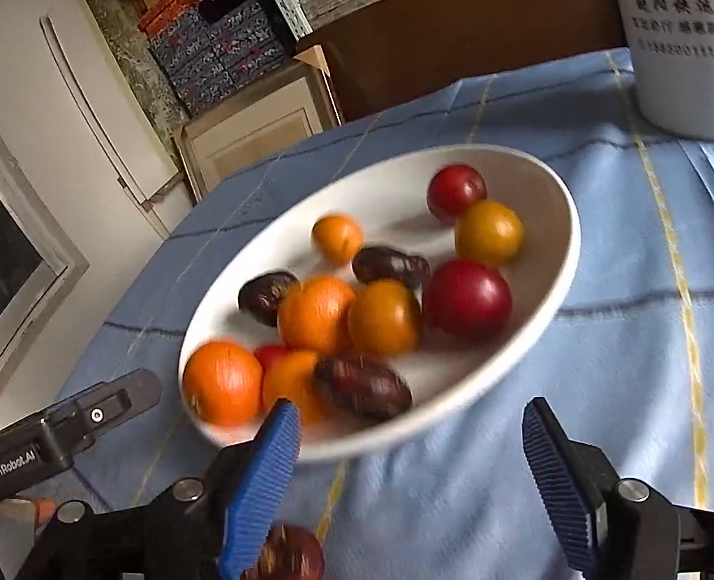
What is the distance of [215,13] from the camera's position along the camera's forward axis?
1237 millimetres

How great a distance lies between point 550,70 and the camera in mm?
434

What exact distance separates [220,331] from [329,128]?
988mm

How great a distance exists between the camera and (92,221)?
1206 mm

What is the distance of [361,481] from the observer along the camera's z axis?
18.2 cm

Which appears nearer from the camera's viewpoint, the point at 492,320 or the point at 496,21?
the point at 492,320

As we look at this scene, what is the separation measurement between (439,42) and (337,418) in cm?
105.9

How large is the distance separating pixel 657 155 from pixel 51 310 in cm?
143.2

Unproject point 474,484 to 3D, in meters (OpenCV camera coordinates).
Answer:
(0.045, 0.078, 0.155)

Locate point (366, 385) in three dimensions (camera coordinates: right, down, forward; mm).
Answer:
(3, 37, 163)

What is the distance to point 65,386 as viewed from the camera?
0.44 meters

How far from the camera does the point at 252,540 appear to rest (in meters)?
0.08

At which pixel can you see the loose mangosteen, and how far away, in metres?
(283, 568), 0.143 metres

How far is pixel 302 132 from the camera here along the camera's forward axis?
1.20 m

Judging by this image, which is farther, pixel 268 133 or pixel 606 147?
pixel 268 133

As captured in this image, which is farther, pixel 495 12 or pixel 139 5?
pixel 139 5

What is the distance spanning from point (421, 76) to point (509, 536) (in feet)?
3.69

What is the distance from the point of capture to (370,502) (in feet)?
0.56
